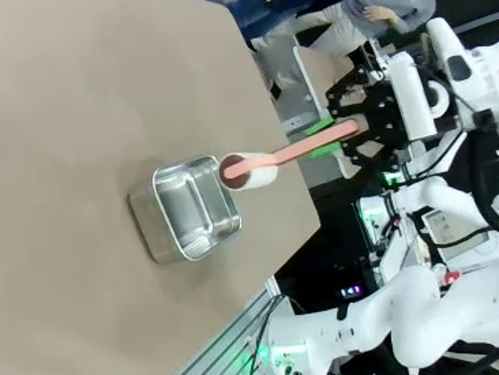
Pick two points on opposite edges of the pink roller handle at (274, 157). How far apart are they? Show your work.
Physical size ≈ 17.3 cm
Opposite edges: (224, 177), (359, 124)
Size in pixels = √((359 - 224)² + (177 - 124)²) = 145 px
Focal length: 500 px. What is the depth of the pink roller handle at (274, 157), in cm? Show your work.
Distance from the camera = focal length × physical size / size in pixels = 500 × 17.3 / 145 = 59.7 cm
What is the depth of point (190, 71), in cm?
87.2
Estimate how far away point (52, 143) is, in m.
0.558
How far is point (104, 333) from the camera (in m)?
0.548
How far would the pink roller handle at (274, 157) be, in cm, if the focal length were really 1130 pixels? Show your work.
Distance from the camera = focal length × physical size / size in pixels = 1130 × 17.3 / 145 = 134.8 cm
